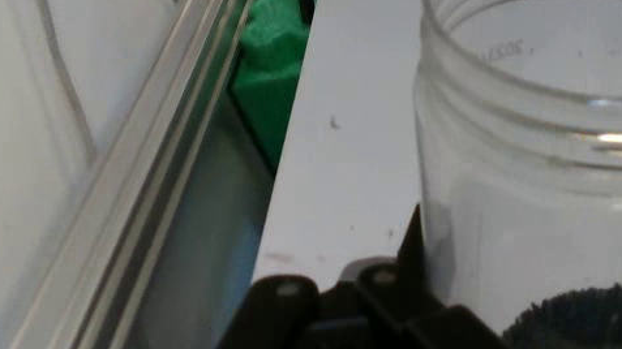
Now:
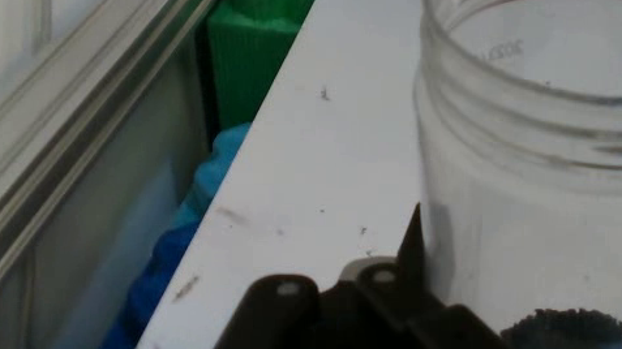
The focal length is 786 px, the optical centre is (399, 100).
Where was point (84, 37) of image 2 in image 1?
[125, 142]
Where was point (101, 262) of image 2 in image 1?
[217, 326]
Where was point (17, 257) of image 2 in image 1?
[124, 346]
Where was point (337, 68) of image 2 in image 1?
[339, 94]
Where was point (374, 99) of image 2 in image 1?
[378, 110]
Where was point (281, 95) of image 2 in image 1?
[296, 136]
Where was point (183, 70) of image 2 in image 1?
[234, 135]
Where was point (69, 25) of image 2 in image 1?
[111, 135]
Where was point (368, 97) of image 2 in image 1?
[371, 110]
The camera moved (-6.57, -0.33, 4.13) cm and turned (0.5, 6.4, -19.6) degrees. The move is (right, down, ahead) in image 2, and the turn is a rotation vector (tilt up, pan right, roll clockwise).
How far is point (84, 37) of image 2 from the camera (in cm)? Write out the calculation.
In image 1: (125, 142)
Lens distortion: small
Corrected for the turn = (125, 142) rotated by (-0.5, -6.4, 19.6) degrees = (24, 37)
Disparity in x = 24 - 84 = -60 px
Pixels from centre = 24 - 399 = -375 px
Depth = (focal length × move right - pixels from centre × move ahead) / disparity = (786 × (-6.57) - (-375) × 4.13) / (-60) = (-5164.02 - (-1548.75)) / (-60) = -3615.27 / (-60) = 60.3 cm
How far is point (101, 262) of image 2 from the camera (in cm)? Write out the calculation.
In image 1: (217, 326)
Lens distortion: small
Corrected for the turn = (217, 326) rotated by (-0.5, -6.4, 19.6) degrees = (53, 250)
Disparity in x = 53 - 101 = -48 px
Pixels from centre = 53 - 399 = -346 px
Depth = (focal length × move right - pixels from centre × move ahead) / disparity = (786 × (-6.57) - (-346) × 4.13) / (-48) = (-5164.02 - (-1428.98)) / (-48) = -3735.04 / (-48) = 77.8 cm
